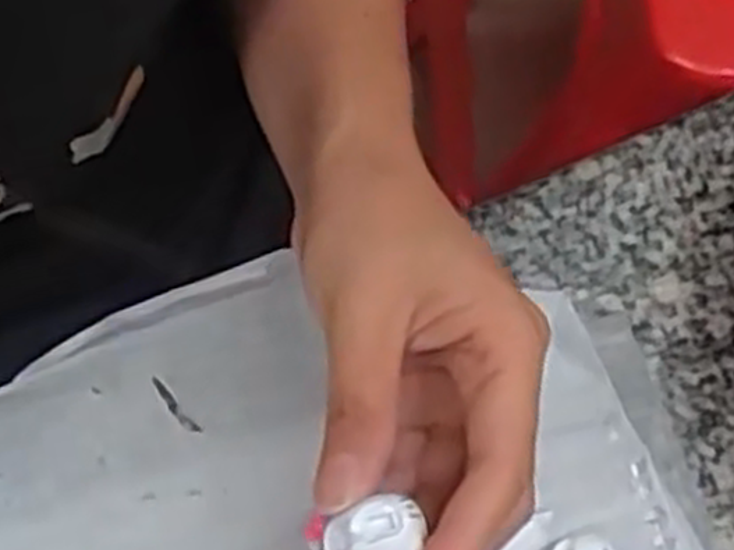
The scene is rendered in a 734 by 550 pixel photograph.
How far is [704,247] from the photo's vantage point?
40.0 centimetres

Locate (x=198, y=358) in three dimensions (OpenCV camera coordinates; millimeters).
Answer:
(-55, 27, 356)

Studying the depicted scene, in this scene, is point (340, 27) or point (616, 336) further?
point (616, 336)

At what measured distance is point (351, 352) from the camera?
0.279 meters

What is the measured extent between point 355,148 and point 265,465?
10.6 cm

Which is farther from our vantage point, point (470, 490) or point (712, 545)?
point (712, 545)

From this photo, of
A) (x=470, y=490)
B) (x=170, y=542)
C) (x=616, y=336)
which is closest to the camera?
(x=470, y=490)

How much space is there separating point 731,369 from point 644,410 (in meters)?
0.036

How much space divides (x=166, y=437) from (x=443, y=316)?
0.112 meters

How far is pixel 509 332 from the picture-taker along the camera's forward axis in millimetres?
279

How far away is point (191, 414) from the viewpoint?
13.74 inches

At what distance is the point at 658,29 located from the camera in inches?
29.29

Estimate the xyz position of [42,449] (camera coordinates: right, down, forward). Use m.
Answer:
(-0.103, 0.055, 0.340)

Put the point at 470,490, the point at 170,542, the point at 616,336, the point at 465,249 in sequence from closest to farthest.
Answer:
the point at 470,490 < the point at 465,249 < the point at 170,542 < the point at 616,336

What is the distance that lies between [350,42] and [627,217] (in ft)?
0.404

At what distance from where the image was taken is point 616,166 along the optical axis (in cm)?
40.4

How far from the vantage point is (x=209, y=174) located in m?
0.438

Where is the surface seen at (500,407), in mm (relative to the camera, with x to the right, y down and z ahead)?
(32, 32, 271)

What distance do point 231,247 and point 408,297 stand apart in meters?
0.200

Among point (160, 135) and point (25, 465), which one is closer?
point (25, 465)

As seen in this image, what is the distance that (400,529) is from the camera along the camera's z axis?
0.263 m

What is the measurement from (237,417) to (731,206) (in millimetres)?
191

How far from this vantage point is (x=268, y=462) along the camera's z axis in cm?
34.6
